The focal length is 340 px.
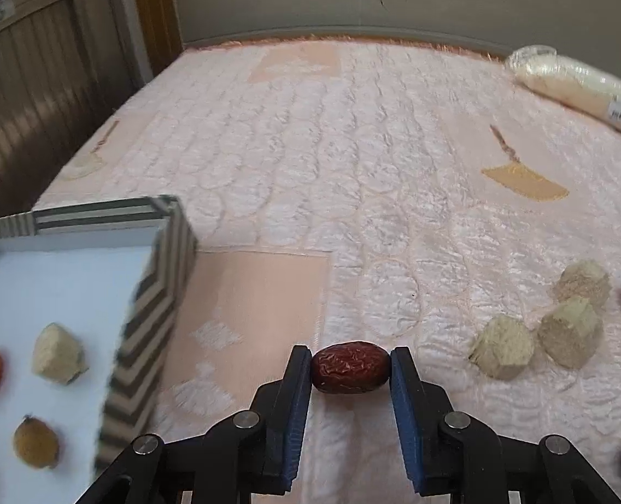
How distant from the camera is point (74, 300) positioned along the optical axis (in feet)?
0.533

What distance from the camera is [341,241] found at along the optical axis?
0.581ft

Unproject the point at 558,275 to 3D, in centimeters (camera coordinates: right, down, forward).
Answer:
(14.0, 1.1, 15.3)

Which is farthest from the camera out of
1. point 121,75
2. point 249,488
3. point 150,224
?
point 121,75

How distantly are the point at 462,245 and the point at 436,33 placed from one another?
1.865 ft

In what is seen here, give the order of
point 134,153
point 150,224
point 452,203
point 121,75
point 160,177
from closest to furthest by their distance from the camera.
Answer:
point 150,224 < point 452,203 < point 160,177 < point 134,153 < point 121,75

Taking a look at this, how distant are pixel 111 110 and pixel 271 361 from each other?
1.903 feet

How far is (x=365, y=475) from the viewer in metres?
0.103

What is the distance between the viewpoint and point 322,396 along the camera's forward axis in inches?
4.94

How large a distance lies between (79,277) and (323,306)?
15.2 centimetres

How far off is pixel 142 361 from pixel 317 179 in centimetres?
14.9

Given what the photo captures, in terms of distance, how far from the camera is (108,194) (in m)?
0.228

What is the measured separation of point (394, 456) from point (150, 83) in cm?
50.2

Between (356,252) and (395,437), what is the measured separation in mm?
93

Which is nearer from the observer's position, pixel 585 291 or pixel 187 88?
pixel 585 291

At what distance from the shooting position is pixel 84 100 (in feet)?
1.375

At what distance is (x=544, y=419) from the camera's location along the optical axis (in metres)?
0.106

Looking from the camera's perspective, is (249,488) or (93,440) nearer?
(249,488)

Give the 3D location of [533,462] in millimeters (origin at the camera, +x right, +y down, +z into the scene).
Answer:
(52, 49, 55)

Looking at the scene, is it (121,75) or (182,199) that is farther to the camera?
(121,75)

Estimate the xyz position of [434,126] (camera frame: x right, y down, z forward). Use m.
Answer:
(0.101, -0.108, 0.255)

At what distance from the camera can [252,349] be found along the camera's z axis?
14.1 centimetres

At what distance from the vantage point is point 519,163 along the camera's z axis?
0.730 ft
